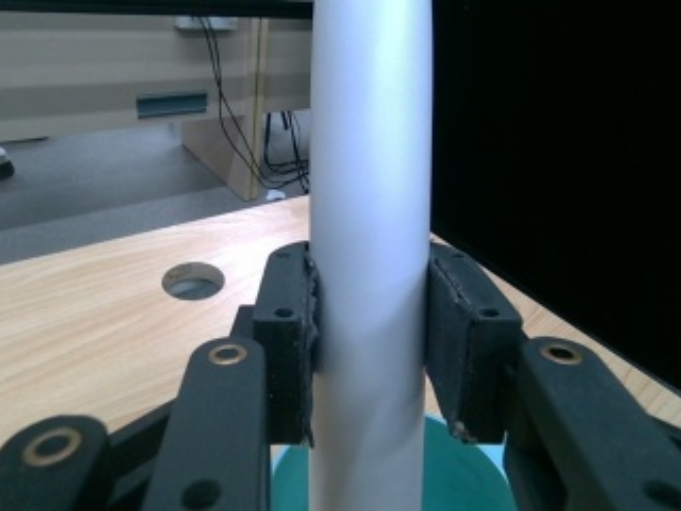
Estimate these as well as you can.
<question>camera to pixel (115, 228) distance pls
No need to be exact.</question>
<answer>1.36 metres.</answer>
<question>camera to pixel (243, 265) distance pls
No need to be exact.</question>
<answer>0.40 metres.</answer>
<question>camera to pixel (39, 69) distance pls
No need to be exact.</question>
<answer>1.04 metres.</answer>
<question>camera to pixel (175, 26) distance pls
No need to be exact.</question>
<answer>1.18 metres.</answer>
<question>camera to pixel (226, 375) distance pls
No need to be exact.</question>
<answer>0.06 metres.</answer>
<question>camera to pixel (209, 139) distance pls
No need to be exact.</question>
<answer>1.69 metres.</answer>
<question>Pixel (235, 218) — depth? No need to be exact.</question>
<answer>0.46 metres.</answer>
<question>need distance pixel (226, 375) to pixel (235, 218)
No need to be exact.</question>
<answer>0.41 metres.</answer>
